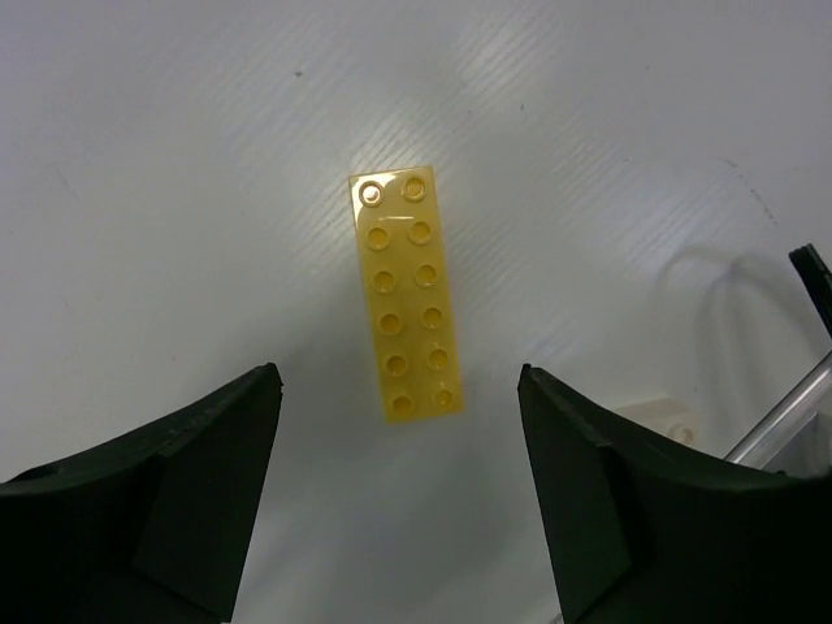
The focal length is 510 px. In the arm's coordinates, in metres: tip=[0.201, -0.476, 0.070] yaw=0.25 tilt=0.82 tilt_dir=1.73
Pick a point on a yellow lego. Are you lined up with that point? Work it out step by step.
Yellow lego: at (394, 202)
Spot straight below the gripper: (390, 352)
Gap right in the image: about 0.003 m
Gap up in the image: about 0.059 m
Image right, in the arm's axes = (cos(yaw), sin(yaw)) = (cos(0.25), sin(0.25)) = (0.969, 0.247)
Image up, in the arm's axes = (-sin(yaw), cos(yaw)) = (-0.247, 0.969)
Move = gap right * image right + gap up * image up = 0.003 * (0.969, 0.247) + 0.059 * (-0.247, 0.969) = (-0.012, 0.058) m
Goal = tip + move = (0.201, -0.476) + (-0.012, 0.058) = (0.189, -0.418) m
Distance to move = sqrt((-0.012)^2 + 0.058^2) = 0.059 m
Lined up (within 0.02 m)? 0.059 >= 0.02, so no
